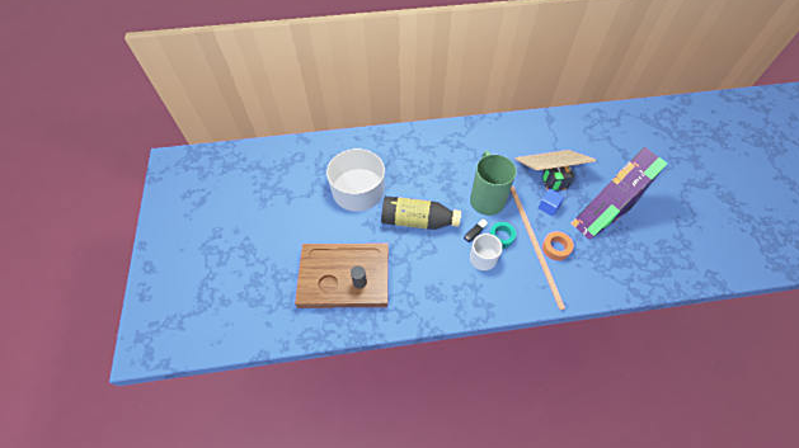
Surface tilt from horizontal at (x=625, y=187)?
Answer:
Roughly 49 deg
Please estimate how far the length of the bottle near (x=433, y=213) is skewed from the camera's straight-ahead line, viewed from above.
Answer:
Roughly 81 deg
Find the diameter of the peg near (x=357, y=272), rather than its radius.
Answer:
Roughly 0.025 m
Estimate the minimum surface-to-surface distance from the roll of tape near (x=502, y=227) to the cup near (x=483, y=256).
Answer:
Roughly 0.009 m
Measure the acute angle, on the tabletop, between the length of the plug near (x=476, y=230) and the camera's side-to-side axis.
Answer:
Roughly 46 deg
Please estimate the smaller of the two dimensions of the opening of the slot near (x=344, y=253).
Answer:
Roughly 0.023 m
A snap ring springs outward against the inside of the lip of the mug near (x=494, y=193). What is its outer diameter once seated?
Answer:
Roughly 0.070 m
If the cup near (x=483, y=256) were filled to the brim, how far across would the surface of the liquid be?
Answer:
Roughly 0.048 m
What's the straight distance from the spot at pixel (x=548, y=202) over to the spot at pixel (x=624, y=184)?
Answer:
Roughly 0.133 m
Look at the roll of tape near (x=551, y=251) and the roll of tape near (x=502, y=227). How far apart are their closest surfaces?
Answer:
Roughly 0.053 m
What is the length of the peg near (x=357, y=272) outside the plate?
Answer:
Roughly 0.039 m
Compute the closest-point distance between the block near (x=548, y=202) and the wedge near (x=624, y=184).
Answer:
Roughly 0.036 m
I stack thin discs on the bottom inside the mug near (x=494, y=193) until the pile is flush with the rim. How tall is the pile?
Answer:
Roughly 0.090 m
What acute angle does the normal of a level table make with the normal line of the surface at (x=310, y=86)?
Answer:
Roughly 90 deg
